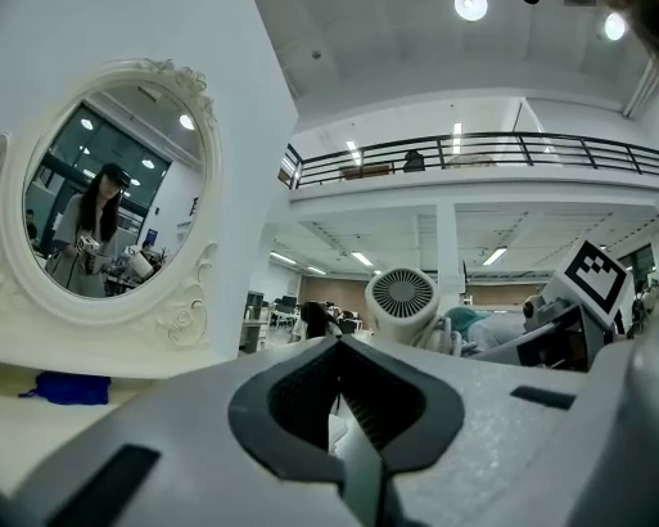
> I want to know how far the surface at (483, 241) is from the camera. Report lengths in m.
3.36 m.
> does the camera sit more than 1.2 m from the surface at (415, 179)
True or false?
True.
> distance from camera to the surface at (285, 68)? Report lengths in m.
3.07 m.
> What's the depth to the surface at (419, 106)? Report lengths in m.
3.24 m.
> Quick one: depth of the surface at (437, 148)? Report lengths in m.
2.51 m.
> Can you tell how far the surface at (352, 294) is from the camera? Report lengths in m.
5.60 m.
